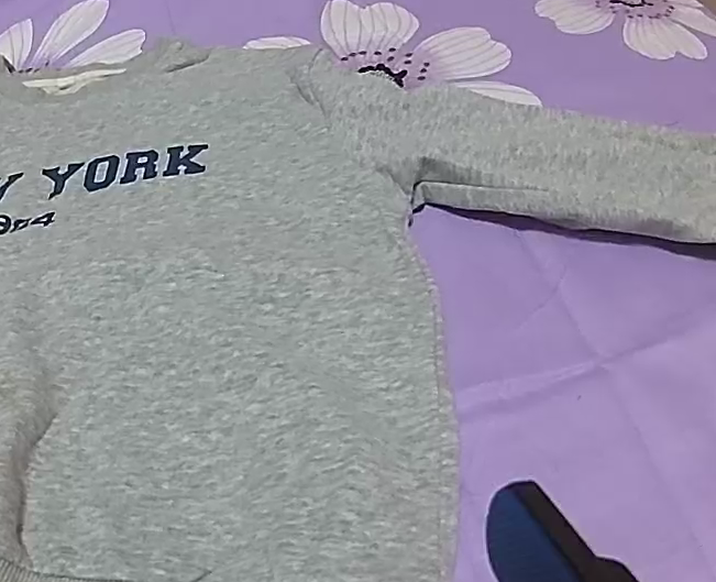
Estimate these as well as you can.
Operator: whether point [404, 300] is farther from the viewer than point [514, 461]
Answer in JSON.
Robot: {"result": true}
Operator: I'd like the distance from the camera to point [378, 112]. (Unit: cm) Answer in JSON.
Robot: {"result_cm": 40.8}
Operator: Compare point [332, 289] with point [51, 549]: which one is closer to the camera? Answer in JSON.
Robot: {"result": "point [51, 549]"}
Operator: Please tell me the depth of point [119, 460] as seen from the camera. (Unit: cm) Answer in JSON.
Robot: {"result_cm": 24.6}
